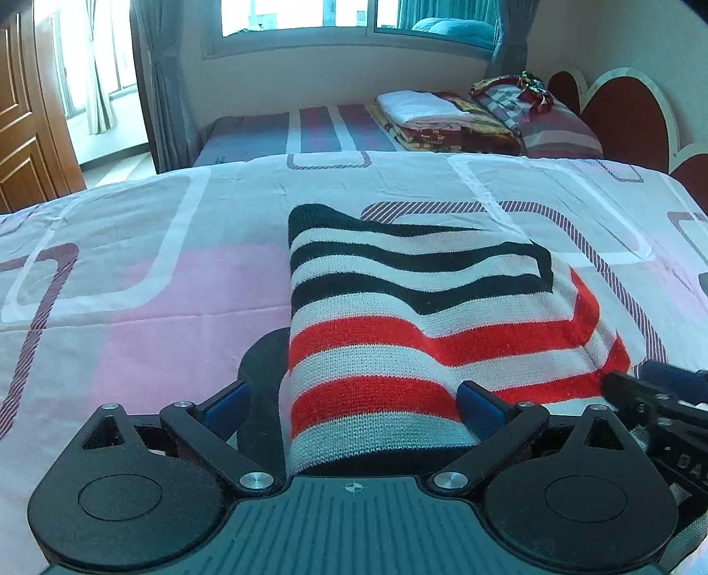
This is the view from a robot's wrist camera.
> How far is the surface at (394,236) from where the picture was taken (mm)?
238
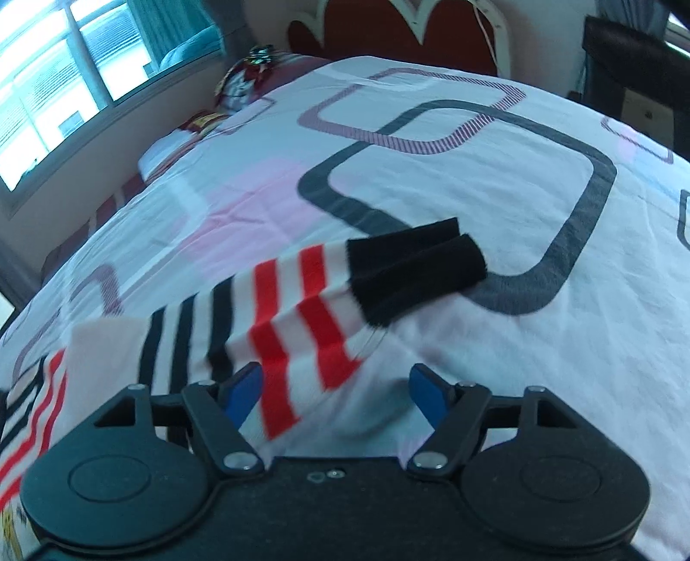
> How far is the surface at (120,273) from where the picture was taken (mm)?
327
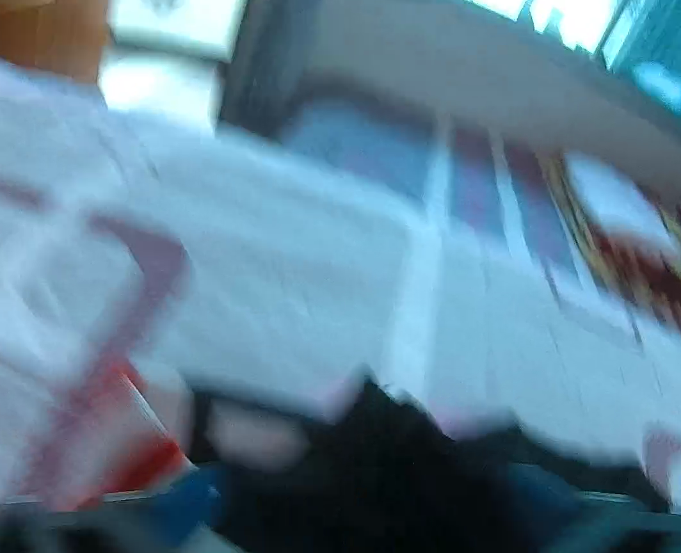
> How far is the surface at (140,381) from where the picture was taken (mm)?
172
